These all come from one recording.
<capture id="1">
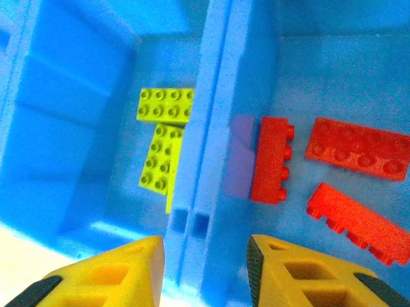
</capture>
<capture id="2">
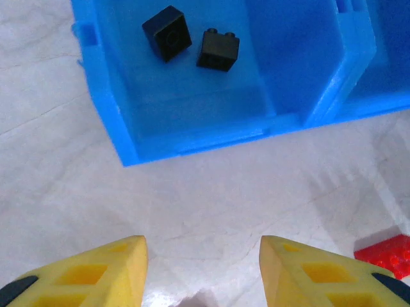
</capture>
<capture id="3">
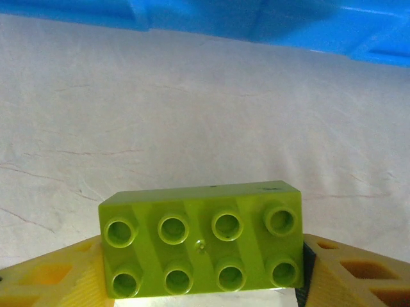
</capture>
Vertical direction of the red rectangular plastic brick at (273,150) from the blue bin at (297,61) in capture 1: down
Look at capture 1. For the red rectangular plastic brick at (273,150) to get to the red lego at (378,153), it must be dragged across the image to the right.
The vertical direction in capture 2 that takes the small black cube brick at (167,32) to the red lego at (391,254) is down.
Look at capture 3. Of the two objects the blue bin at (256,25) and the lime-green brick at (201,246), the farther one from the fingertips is the blue bin.
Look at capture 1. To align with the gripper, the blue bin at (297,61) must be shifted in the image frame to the left.
